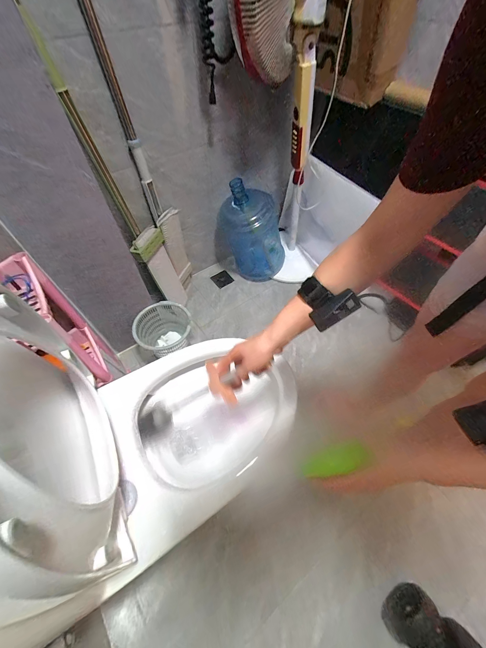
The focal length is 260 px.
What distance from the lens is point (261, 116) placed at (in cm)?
103.6

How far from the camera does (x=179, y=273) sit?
128.1 centimetres

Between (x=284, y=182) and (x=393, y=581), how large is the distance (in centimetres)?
158.0

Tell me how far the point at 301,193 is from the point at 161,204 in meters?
0.59

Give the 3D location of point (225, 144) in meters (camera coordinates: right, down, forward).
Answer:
(-0.069, -0.705, 1.017)

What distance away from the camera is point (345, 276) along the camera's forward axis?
373mm

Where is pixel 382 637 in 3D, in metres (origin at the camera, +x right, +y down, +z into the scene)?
(0.353, 0.792, 0.655)

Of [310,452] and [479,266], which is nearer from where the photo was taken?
[479,266]

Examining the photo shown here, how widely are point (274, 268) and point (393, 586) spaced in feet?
4.00

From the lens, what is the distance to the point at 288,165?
128.8 centimetres

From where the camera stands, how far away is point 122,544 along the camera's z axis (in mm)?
449

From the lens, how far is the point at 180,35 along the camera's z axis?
63.9 centimetres

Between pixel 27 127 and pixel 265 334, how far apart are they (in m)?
0.61

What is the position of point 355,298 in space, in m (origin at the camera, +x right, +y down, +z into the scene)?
(0.158, -0.036, 0.366)

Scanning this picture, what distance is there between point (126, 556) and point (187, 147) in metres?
1.22

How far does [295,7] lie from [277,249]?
29.73 inches

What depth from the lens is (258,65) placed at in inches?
27.12

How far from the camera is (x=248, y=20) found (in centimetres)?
59.8

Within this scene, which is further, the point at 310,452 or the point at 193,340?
the point at 193,340

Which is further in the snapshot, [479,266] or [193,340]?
[193,340]

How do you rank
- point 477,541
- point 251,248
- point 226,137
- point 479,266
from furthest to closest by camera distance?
point 251,248 > point 226,137 > point 477,541 > point 479,266

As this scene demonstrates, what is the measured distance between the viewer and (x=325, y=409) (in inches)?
39.46

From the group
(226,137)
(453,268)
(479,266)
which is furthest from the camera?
(226,137)
